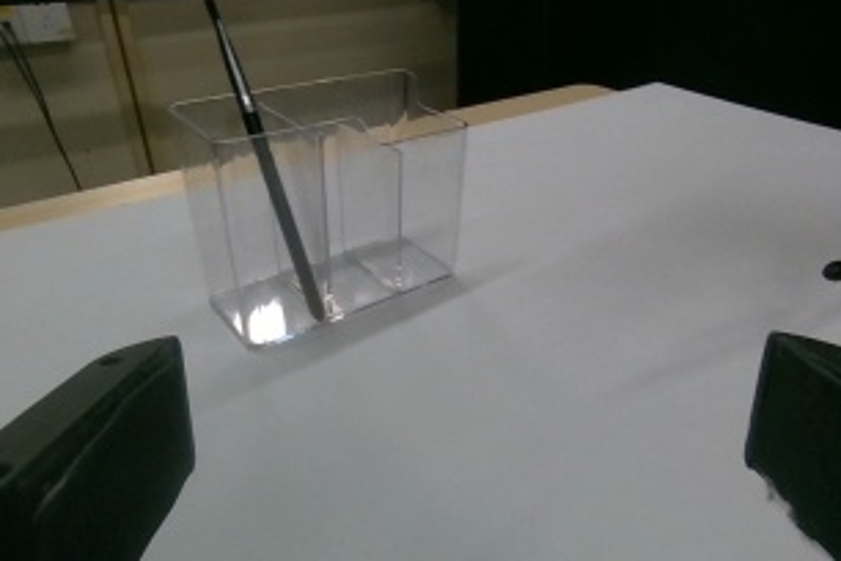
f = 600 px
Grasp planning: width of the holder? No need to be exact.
13 cm
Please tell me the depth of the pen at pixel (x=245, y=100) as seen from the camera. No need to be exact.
27 cm
